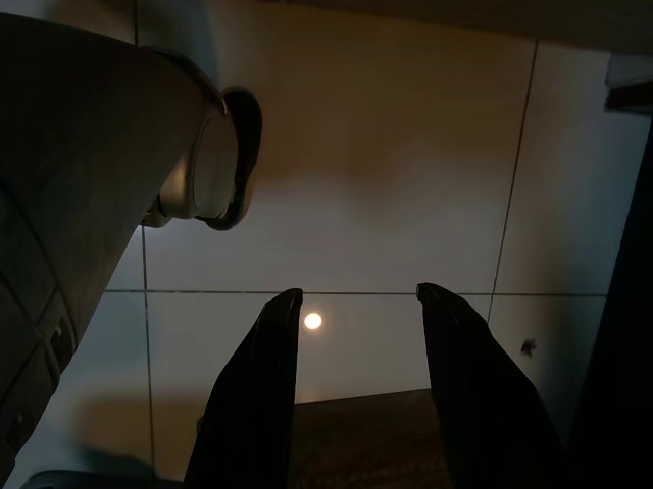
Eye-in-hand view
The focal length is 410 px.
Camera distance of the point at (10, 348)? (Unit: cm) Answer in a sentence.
From the lens, the point at (10, 348) is about 9.5 cm away.
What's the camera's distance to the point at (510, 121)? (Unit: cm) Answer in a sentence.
Relative to the camera, the point at (510, 121) sits at a depth of 60.3 cm.
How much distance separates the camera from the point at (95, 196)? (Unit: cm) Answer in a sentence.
In camera coordinates, the point at (95, 196) has a depth of 12.4 cm.
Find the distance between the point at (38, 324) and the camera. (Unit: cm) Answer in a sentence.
The photo places the point at (38, 324) at a depth of 10.5 cm.
